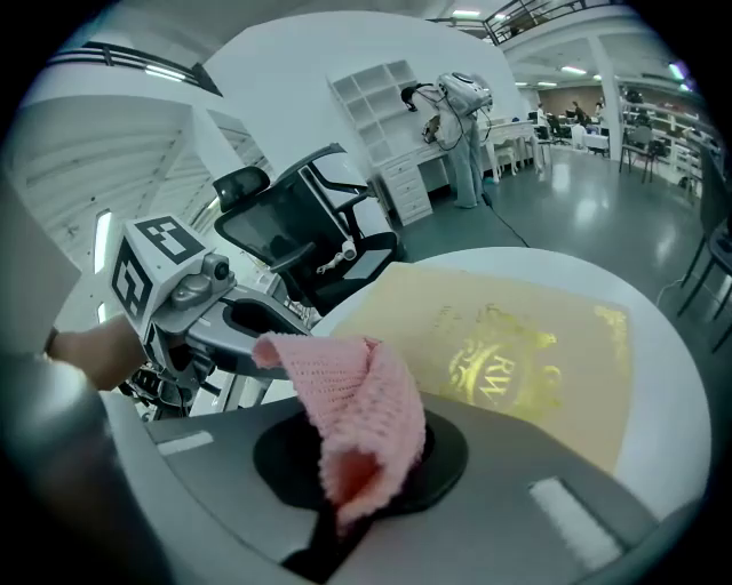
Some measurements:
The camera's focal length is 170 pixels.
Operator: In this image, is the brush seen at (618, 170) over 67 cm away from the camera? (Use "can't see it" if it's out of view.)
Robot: can't see it
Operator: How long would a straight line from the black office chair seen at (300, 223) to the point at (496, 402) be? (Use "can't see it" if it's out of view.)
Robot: Roughly 117.5 cm in a straight line.
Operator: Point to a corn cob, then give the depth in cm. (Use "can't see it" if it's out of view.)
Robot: can't see it
